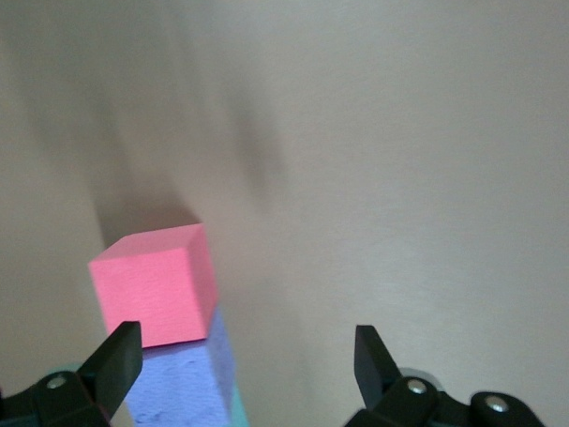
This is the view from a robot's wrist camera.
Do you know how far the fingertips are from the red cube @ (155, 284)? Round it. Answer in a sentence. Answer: The red cube @ (155, 284) is 8 cm away.
